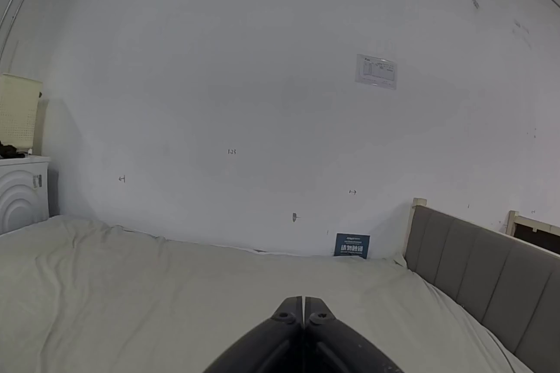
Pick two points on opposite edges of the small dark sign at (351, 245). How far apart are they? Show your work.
True size ≈ 17.2 cm
Endpoints: (335, 244), (368, 246)
Apparent size = √((368 − 335)² + (246 − 244)²) = 33 px
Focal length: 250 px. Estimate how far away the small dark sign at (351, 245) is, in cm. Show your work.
Distance = focal length × true size / apparent size = 250 × 17.2 / 33 = 130.3 cm
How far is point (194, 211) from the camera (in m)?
1.138
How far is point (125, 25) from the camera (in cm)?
97.7
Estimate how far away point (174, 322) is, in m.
0.505
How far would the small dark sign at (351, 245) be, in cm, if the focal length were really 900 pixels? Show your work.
Distance = focal length × true size / apparent size = 900 × 17.2 / 33 = 469.1 cm
